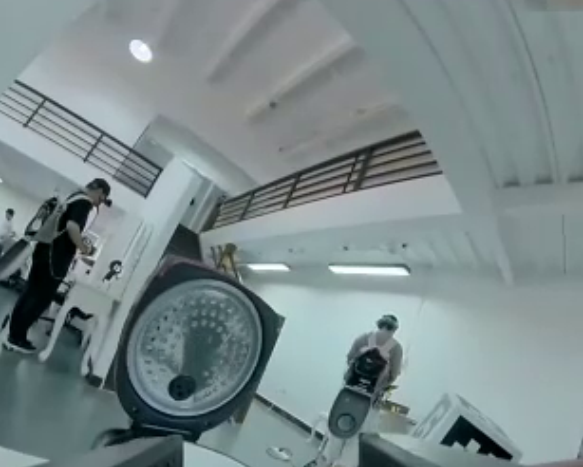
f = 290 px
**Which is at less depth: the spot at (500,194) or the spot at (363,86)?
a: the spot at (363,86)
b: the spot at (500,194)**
b

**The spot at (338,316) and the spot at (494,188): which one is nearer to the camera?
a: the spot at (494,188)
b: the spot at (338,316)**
a

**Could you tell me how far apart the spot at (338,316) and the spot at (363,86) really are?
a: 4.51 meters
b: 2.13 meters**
a

